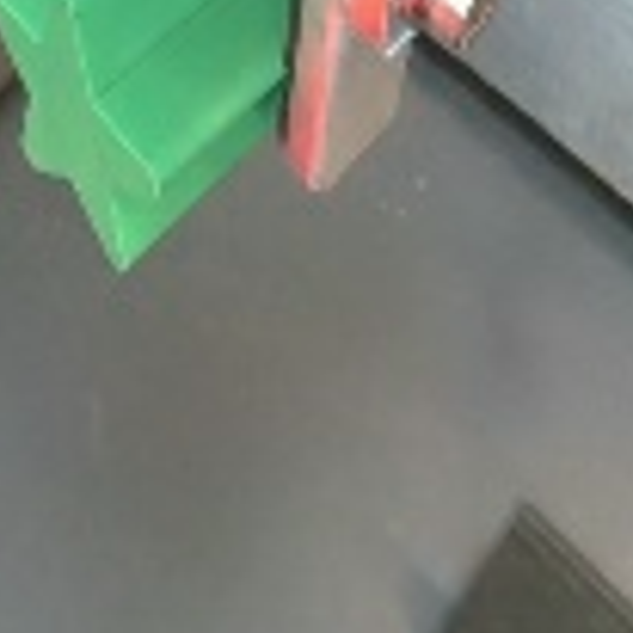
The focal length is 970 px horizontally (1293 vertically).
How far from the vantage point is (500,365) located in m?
0.347

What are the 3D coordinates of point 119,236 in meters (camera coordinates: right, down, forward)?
(-0.028, -0.008, 0.133)

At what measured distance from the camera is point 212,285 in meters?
0.333

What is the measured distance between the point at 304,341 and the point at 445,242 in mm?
63

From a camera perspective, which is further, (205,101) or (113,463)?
(113,463)

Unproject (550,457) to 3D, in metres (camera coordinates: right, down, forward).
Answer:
(0.076, 0.035, 0.338)

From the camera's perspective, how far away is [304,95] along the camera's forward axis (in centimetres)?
12.7

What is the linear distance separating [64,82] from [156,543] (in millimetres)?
187

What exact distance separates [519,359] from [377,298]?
0.168 ft

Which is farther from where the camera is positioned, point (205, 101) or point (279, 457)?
point (279, 457)

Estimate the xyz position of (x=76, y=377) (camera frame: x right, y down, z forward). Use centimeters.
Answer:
(-7.8, 1.5, 30.9)

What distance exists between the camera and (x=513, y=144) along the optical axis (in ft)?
1.262

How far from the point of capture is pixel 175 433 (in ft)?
1.019

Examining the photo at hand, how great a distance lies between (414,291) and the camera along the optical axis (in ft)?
1.148

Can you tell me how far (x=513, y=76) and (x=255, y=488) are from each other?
16.0 cm

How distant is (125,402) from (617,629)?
0.152 metres

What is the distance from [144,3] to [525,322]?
25.0 cm

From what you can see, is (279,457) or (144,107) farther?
(279,457)

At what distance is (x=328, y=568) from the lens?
0.307 m

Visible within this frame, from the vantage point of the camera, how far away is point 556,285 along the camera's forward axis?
14.35 inches

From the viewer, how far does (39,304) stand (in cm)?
31.5
